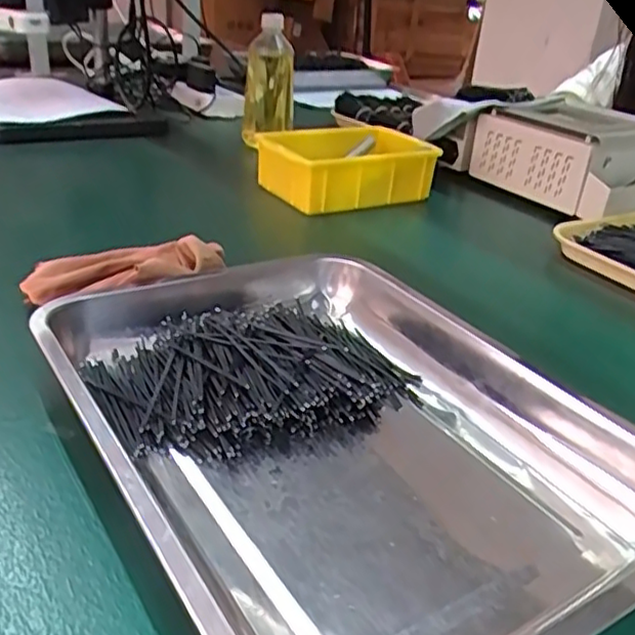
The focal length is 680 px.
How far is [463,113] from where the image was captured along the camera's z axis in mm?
872

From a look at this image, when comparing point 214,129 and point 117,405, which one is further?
point 214,129

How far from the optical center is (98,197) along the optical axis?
1.03 m

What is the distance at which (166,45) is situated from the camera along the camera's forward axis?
112.6cm

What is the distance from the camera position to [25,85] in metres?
0.90

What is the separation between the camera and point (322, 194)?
75.8 centimetres

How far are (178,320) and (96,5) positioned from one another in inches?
34.15

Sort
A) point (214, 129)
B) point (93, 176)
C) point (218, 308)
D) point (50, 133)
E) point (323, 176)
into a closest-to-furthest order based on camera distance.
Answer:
point (218, 308), point (323, 176), point (50, 133), point (93, 176), point (214, 129)

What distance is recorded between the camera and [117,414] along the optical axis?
1.374 feet

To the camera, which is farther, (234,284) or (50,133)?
(50,133)

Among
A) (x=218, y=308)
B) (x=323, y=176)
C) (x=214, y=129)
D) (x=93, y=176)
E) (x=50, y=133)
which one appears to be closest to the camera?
(x=218, y=308)

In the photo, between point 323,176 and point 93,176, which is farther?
point 93,176

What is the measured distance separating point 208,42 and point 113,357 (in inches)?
48.71

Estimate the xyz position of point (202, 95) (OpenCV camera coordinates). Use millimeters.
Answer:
(-188, -362, 1112)

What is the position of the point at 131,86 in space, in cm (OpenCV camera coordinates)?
(-28.0, -34.7, 102.6)

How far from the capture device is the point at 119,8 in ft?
3.39

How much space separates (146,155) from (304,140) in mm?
312

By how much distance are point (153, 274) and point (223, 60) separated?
4.248 feet

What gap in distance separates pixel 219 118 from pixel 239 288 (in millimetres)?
723

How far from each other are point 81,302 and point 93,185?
606mm

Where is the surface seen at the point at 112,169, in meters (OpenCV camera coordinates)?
(-0.291, -0.210, 0.964)

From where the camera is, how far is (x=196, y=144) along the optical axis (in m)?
1.09

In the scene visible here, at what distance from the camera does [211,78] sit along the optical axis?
1.12 metres
